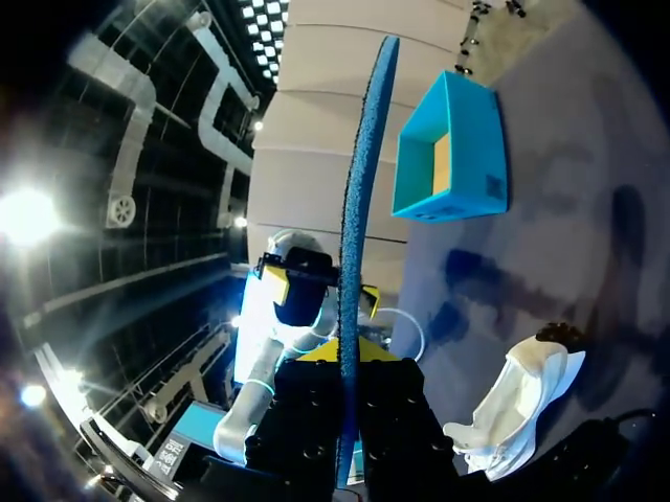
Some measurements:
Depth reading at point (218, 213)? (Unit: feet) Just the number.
15.6

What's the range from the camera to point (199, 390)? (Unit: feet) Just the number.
13.3

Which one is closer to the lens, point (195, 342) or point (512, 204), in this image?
point (512, 204)

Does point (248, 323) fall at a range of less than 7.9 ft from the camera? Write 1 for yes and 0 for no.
1

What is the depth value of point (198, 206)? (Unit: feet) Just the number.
13.3

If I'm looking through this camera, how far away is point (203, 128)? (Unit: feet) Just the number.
10.9

